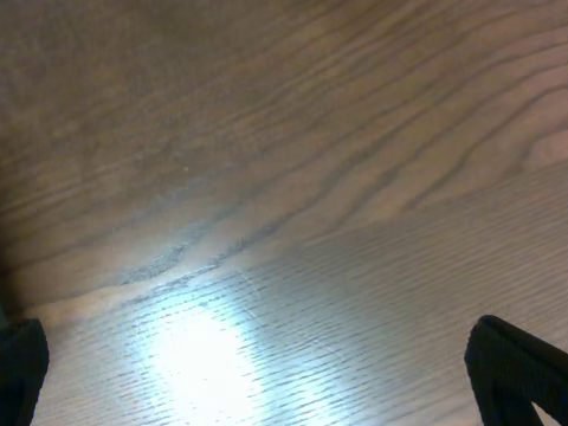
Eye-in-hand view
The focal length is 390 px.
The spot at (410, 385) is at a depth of 27.6 cm.
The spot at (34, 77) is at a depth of 21.2 cm.
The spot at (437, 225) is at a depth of 25.2 cm.
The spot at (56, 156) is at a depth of 22.3 cm.
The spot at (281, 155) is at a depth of 23.4 cm.
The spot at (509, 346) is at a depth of 7.6 cm.
